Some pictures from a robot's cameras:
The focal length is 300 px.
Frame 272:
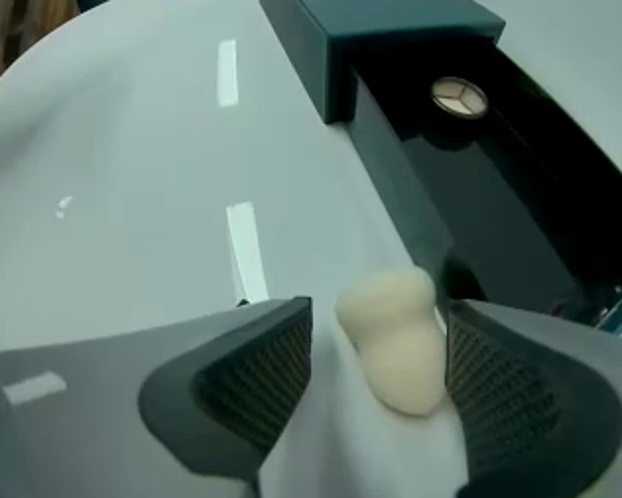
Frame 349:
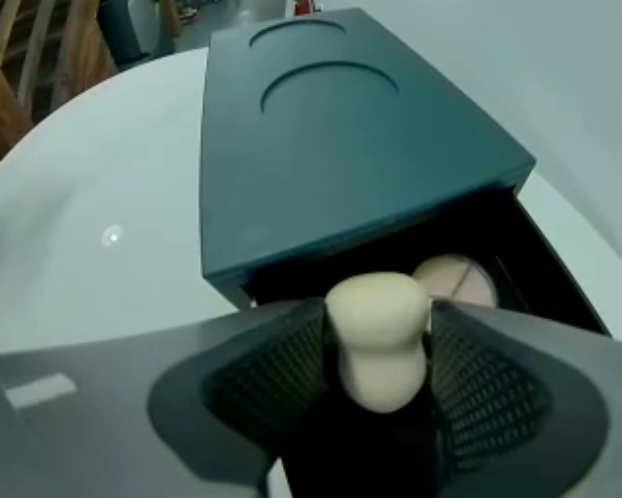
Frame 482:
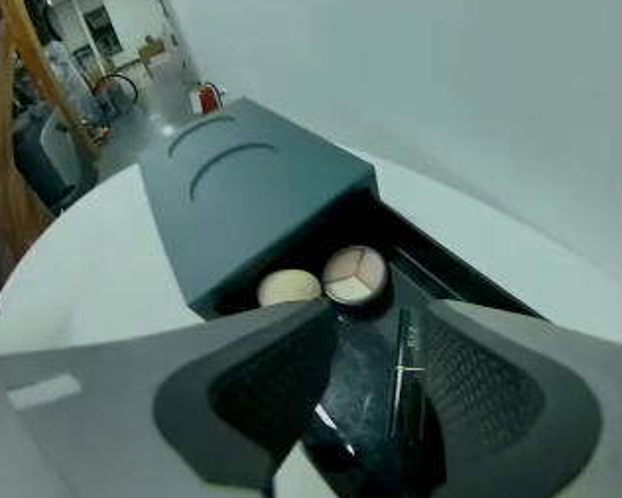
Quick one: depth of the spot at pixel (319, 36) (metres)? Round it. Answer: 0.31 meters
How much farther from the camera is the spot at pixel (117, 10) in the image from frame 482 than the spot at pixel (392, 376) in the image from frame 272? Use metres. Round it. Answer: 3.10 meters
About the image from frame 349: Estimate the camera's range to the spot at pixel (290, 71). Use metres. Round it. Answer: 0.18 meters
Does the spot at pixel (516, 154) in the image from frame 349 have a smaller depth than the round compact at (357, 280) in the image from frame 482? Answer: yes
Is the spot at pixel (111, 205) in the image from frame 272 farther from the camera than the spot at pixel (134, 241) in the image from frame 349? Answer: no
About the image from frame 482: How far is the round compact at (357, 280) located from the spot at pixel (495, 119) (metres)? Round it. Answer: 0.15 meters
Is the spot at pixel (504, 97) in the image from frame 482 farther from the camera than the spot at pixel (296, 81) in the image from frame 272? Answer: no
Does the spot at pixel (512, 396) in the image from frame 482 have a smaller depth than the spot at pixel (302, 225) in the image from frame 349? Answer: yes
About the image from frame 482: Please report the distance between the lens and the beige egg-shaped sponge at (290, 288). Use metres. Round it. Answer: 0.20 meters
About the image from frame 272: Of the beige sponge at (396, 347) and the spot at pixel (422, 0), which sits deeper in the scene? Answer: the spot at pixel (422, 0)
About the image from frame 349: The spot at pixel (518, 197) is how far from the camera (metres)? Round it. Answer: 0.19 meters
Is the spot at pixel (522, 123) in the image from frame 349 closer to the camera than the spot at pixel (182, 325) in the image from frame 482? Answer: yes
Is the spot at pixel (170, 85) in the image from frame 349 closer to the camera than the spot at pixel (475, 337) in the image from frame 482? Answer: no
